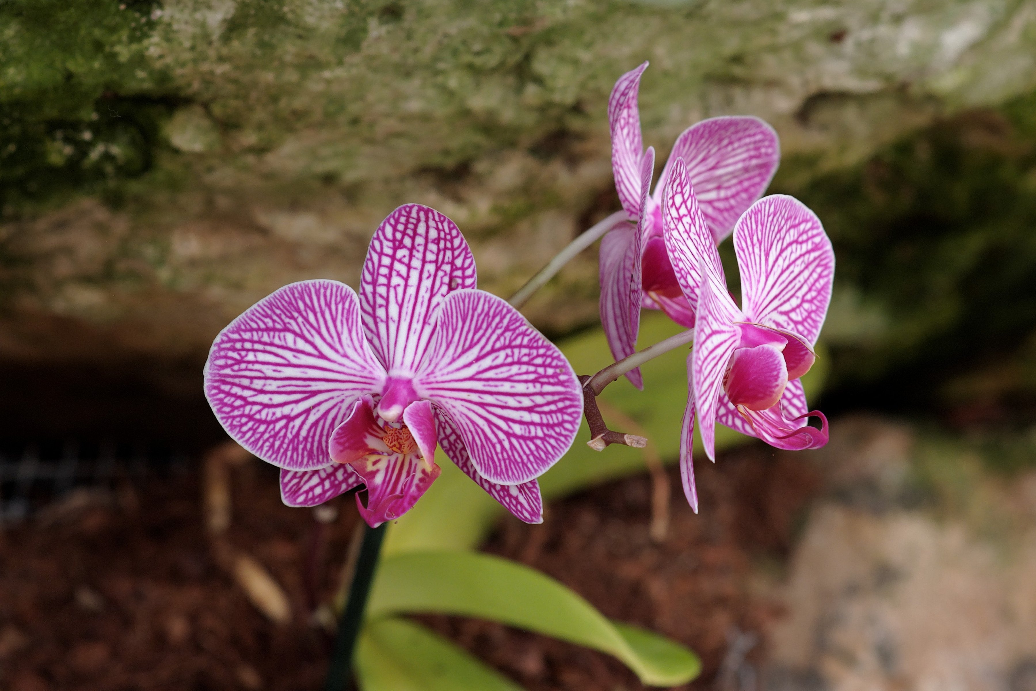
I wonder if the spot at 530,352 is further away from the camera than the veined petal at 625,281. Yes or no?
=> no
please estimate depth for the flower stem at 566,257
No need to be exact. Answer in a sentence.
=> That's 25 cm.
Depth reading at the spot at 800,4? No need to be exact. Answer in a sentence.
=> I'd estimate 32 cm.
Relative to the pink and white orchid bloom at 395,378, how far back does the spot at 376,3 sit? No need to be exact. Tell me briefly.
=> About 4 cm further away.
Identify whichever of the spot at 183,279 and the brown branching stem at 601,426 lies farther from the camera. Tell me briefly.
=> The spot at 183,279, I'd say.
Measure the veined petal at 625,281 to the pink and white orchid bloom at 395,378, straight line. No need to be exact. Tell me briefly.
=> About 6 cm apart.
